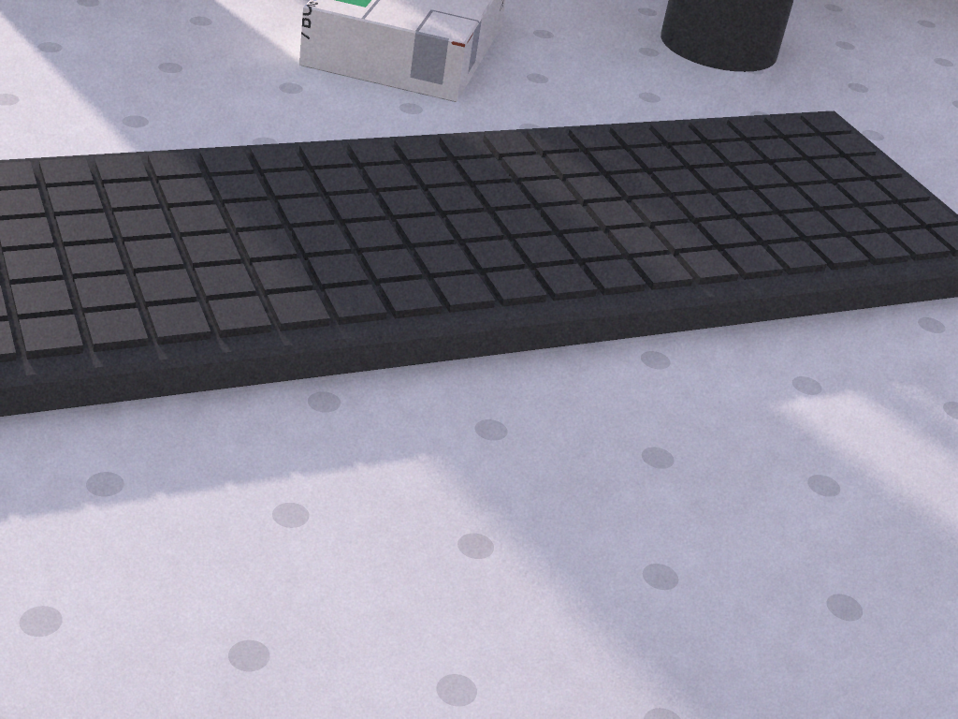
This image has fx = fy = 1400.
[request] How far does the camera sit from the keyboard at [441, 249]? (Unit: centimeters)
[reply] 48.5 cm.
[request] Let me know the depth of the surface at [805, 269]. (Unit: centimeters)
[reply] 51.2 cm.
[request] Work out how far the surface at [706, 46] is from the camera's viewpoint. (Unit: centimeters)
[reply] 68.3 cm.
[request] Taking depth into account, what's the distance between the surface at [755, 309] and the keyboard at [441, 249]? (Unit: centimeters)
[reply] 11.4 cm.
